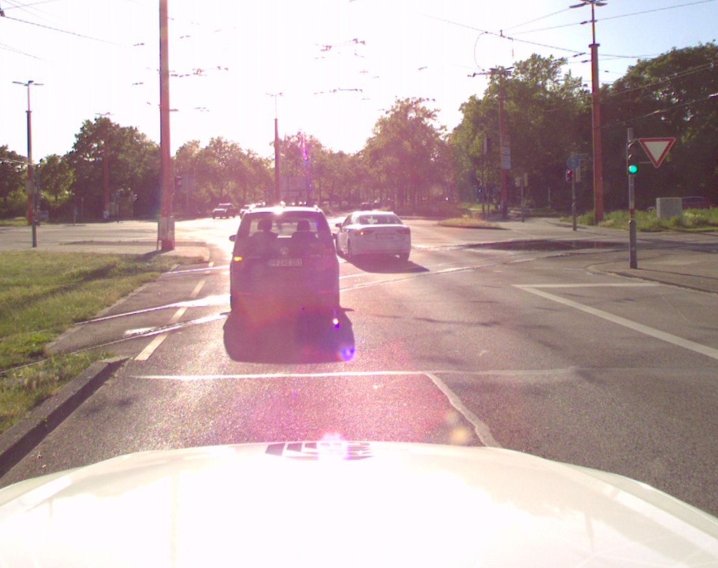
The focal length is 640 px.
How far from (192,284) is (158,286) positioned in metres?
0.87

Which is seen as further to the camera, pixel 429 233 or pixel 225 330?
pixel 429 233

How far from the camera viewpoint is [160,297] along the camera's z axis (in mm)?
11727

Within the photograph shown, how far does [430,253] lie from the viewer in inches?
848

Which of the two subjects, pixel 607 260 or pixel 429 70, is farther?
pixel 429 70

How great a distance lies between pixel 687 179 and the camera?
57.3 metres

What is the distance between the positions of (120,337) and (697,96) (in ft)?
180

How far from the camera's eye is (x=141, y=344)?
24.3 feet

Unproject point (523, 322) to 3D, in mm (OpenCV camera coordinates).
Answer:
(2200, 477, 9051)

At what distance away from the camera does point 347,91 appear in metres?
20.8

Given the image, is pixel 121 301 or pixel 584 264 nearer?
pixel 121 301

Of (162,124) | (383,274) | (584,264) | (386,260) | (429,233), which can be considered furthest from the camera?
(429,233)

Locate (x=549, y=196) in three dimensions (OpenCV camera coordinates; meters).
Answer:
(21.79, -10.28, 75.51)

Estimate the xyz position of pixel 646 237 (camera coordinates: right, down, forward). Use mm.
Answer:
(11668, -2006, 27252)

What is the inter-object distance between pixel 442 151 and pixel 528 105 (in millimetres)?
11193

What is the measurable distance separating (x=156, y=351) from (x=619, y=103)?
56889mm

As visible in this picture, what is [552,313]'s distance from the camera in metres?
9.79

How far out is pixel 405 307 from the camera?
1023cm

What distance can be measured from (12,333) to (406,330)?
16.7ft

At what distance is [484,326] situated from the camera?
346 inches

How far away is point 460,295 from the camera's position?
11.9 m

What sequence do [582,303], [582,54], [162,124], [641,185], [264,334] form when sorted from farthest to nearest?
1. [641,185]
2. [162,124]
3. [582,54]
4. [582,303]
5. [264,334]

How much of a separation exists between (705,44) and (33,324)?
63.2 meters
